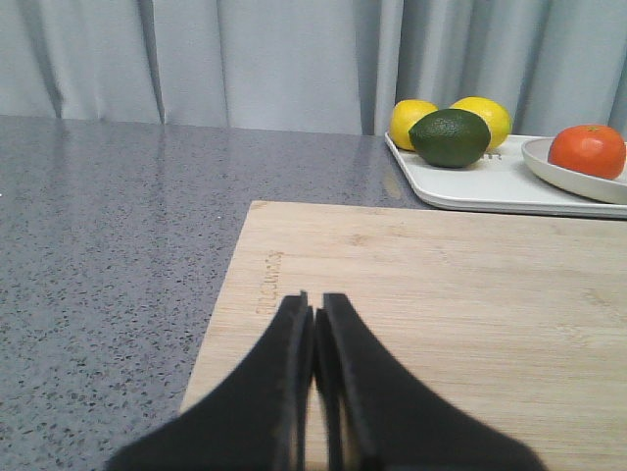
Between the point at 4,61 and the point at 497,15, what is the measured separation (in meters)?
0.665

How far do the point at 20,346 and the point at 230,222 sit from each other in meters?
0.178

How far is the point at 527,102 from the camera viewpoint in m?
0.724

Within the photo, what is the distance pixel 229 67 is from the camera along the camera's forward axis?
650 mm

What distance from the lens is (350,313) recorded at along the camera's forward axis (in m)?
0.110

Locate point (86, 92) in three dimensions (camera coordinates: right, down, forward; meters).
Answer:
(-0.311, -0.165, 0.661)

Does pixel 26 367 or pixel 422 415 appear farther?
pixel 26 367

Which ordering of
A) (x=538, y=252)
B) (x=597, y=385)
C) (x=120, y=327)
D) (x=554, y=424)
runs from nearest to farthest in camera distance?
1. (x=554, y=424)
2. (x=597, y=385)
3. (x=120, y=327)
4. (x=538, y=252)

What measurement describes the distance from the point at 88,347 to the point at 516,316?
221mm

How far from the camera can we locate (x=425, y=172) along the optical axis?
0.531 metres

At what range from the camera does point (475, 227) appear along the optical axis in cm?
36.5

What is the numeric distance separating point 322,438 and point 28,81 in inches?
27.03

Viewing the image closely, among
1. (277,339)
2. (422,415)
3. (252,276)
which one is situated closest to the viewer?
(422,415)

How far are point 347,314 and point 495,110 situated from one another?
0.549m

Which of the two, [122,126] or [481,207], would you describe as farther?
[122,126]

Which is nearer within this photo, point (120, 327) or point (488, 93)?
point (120, 327)

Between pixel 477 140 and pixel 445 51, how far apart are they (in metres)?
0.216

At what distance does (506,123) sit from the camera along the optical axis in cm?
59.4

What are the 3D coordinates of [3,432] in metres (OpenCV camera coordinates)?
(-0.122, 0.085, 0.189)

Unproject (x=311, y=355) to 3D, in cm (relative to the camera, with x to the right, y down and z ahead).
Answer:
(-0.1, 3.2, 10.9)

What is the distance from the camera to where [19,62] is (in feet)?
2.107

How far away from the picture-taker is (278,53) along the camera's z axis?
0.645 m

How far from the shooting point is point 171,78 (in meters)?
0.649
